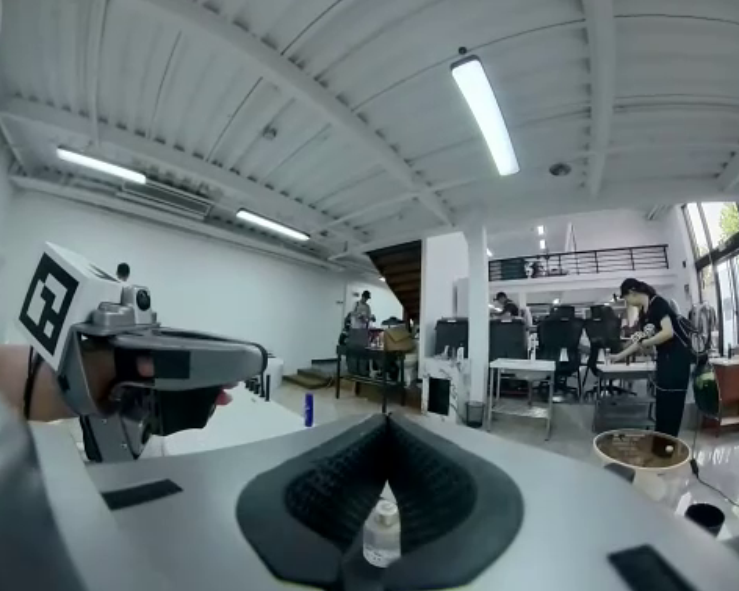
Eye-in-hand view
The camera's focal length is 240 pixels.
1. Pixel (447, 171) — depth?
2650 mm
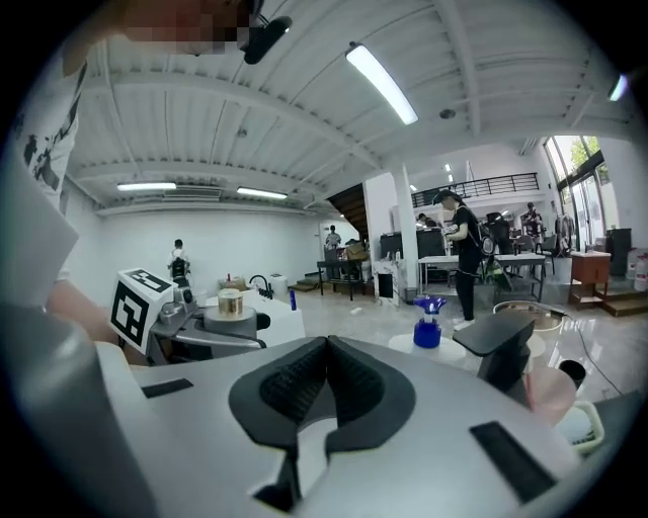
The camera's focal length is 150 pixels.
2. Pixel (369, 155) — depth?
2703 mm
